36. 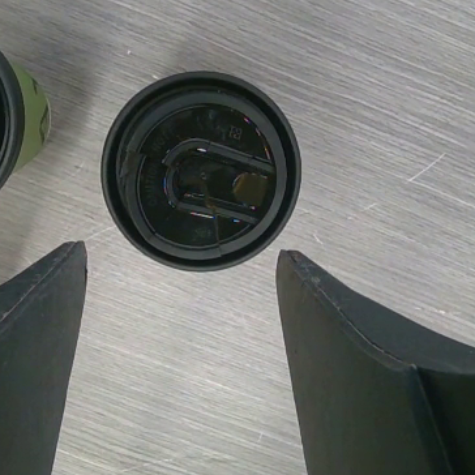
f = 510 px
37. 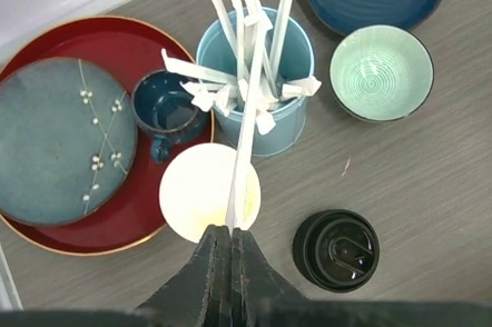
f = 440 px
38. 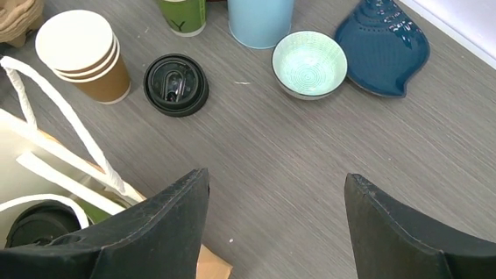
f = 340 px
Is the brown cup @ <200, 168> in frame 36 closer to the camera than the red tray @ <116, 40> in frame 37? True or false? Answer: true
